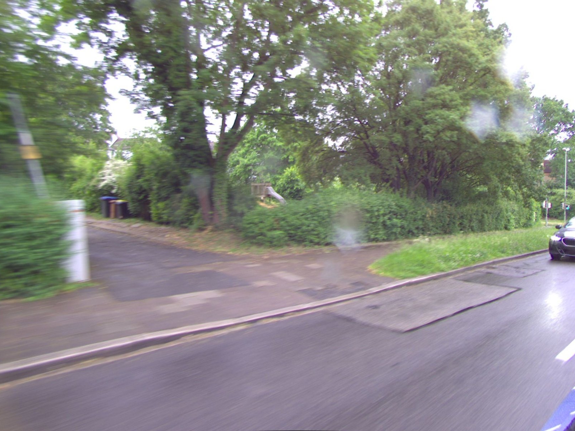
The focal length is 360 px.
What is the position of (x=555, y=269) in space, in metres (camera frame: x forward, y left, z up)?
(9.26, -7.13, -1.37)

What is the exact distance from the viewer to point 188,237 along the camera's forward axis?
12735mm

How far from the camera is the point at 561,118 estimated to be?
64192mm

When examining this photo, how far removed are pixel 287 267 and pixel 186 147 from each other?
6757 millimetres

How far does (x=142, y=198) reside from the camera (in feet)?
57.2

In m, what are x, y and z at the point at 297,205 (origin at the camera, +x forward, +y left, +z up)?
(12.41, -0.34, 0.35)

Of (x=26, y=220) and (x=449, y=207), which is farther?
(x=449, y=207)

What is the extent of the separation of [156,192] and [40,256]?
36.8ft

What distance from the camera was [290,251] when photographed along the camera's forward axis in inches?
423

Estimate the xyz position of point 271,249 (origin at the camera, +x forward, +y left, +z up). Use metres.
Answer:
(10.69, 0.46, -0.97)

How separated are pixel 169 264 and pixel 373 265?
4860 millimetres

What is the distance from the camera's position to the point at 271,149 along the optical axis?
1956 inches

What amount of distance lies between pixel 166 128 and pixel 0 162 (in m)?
6.05

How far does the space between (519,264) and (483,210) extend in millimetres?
12646

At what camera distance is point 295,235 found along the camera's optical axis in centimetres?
1117

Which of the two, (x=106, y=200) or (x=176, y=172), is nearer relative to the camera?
(x=176, y=172)

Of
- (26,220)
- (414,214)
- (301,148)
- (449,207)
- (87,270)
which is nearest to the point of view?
(26,220)

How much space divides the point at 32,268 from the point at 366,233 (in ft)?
33.5

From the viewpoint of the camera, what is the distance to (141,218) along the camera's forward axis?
17.6 metres

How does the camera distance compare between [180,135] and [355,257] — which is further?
[180,135]

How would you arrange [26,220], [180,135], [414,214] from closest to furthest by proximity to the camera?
[26,220]
[180,135]
[414,214]

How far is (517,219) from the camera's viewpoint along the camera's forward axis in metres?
27.1

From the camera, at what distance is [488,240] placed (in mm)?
12269
